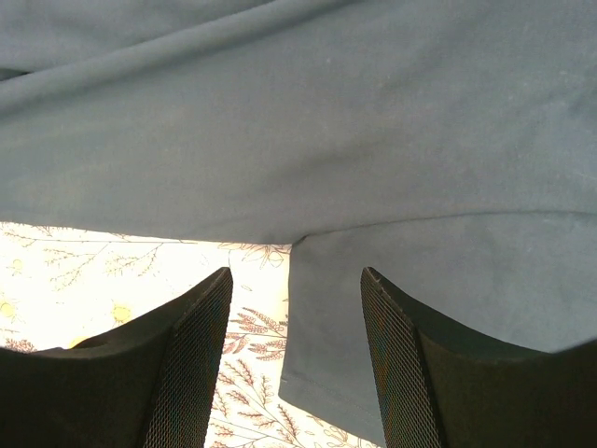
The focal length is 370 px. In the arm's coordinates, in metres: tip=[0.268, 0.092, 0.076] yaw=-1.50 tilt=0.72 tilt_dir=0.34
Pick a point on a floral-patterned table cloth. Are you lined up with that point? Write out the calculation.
Floral-patterned table cloth: at (73, 284)
Spot straight below the gripper: (322, 241)
Error right in the image ≈ -0.178 m
Error up in the image ≈ -0.041 m
Image right, in the arm's axes = (cos(yaw), sin(yaw)) = (cos(-1.50), sin(-1.50)) = (0.071, -0.997)
Image up, in the arm's axes = (-sin(yaw), cos(yaw)) = (0.997, 0.071)
Move = error right × image right + error up × image up = -0.178 × (0.071, -0.997) + (-0.041) × (0.997, 0.071) = (-0.054, 0.175) m
Goal = tip + move = (0.268, 0.092) + (-0.054, 0.175) = (0.214, 0.267) m
Length of the move = √((-0.054)² + 0.175²) = 0.183 m
Lined up (within 0.02 m)? 0.183 ≥ 0.02, so no
